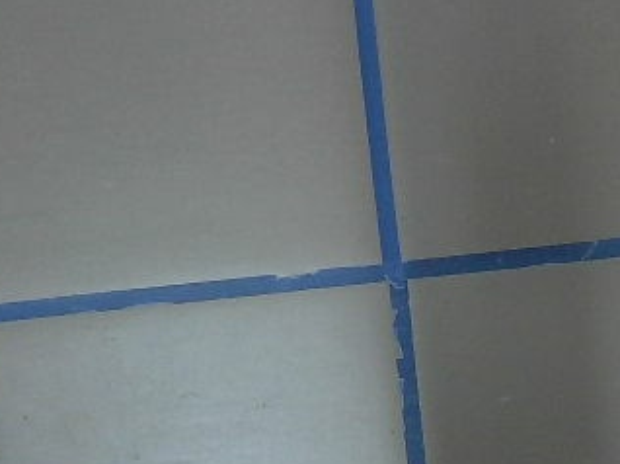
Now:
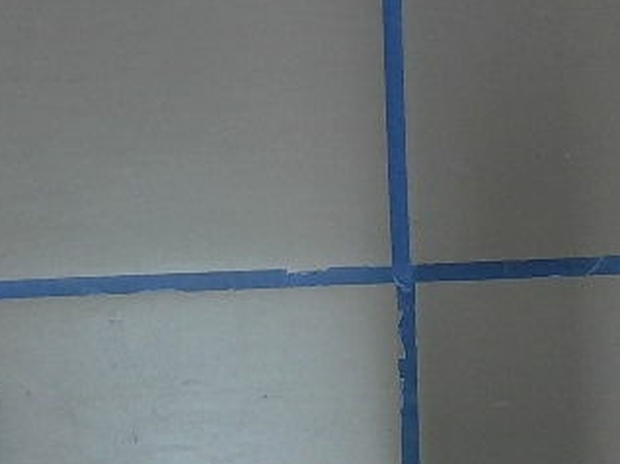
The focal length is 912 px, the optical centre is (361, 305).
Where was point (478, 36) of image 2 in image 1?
[454, 25]
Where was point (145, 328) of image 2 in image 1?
[138, 344]
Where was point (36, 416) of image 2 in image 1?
[34, 440]
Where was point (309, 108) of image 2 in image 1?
[288, 110]
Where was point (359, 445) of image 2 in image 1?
[363, 449]
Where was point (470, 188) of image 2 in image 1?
[457, 179]
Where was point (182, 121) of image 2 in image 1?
[162, 133]
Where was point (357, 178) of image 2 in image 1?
[342, 177]
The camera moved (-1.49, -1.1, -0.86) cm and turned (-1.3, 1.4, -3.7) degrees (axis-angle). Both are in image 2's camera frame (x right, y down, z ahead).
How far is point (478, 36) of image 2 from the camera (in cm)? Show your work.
Match in image 1: (454, 25)
Lens distortion: small
Corrected for the turn = (454, 25) rotated by (1.3, -1.4, 3.7) degrees = (451, 9)
Disparity in x = 451 − 478 = -27 px
Pixels from centre = 451 − 361 = 90 px
Depth = (focal length × move right − pixels from centre × move ahead) / disparity = (912 × (-1.49) − 90 × (-0.86)) / (-27) = (-1358.88 − (-77.4)) / (-27) = -1281.48 / (-27) = 47.5 cm
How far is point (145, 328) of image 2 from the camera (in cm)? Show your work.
Match in image 1: (138, 344)
Lens distortion: small
Corrected for the turn = (138, 344) rotated by (1.3, -1.4, 3.7) degrees = (113, 308)
Disparity in x = 113 − 145 = -32 px
Pixels from centre = 113 − 361 = -248 px
Depth = (focal length × move right − pixels from centre × move ahead) / disparity = (912 × (-1.49) − (-248) × (-0.86)) / (-32) = (-1358.88 − 213.28) / (-32) = -1572.16 / (-32) = 49.1 cm
